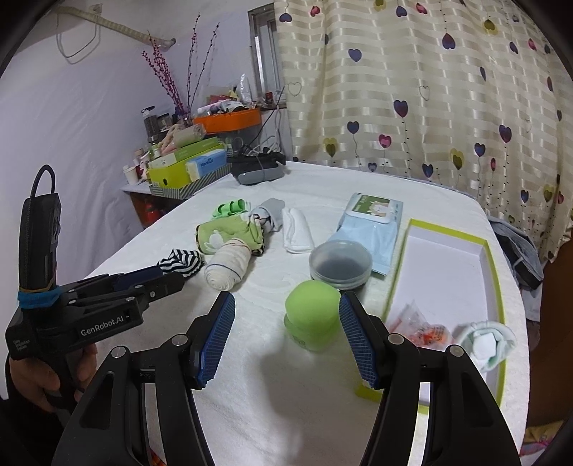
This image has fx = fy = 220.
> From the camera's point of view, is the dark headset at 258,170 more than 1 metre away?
nope
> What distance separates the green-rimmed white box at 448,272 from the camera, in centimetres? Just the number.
25.7
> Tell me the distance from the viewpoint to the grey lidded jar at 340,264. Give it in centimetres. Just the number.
22.9
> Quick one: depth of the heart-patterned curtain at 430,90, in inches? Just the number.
17.8
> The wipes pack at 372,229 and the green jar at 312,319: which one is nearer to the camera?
green jar
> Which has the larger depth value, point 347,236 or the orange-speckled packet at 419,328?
point 347,236
